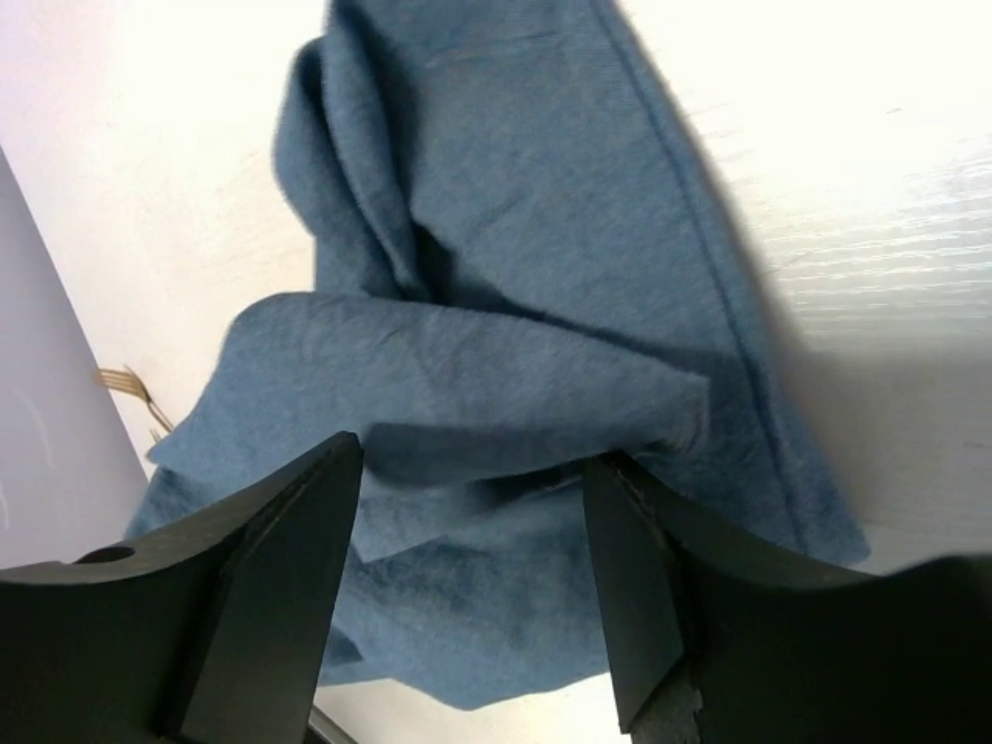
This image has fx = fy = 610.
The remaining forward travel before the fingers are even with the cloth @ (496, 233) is 61 millimetres.
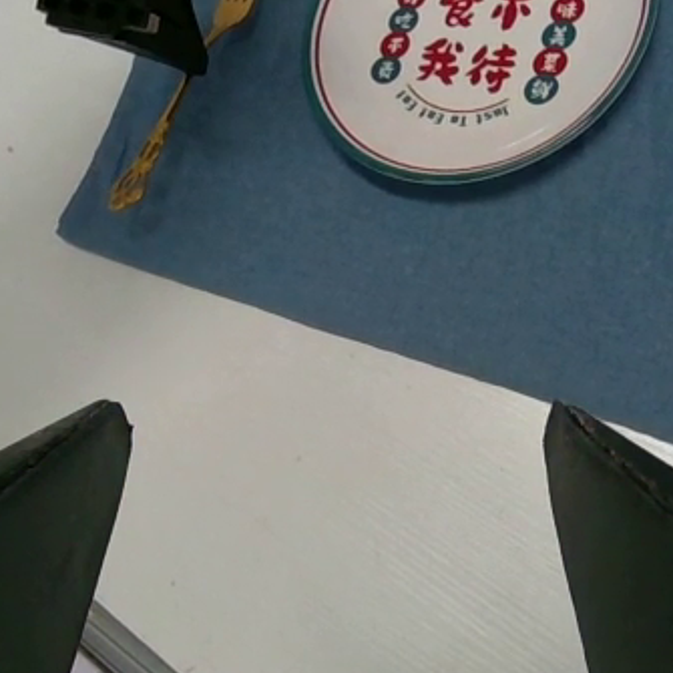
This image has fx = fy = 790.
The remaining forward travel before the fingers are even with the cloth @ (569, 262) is 199 millimetres.
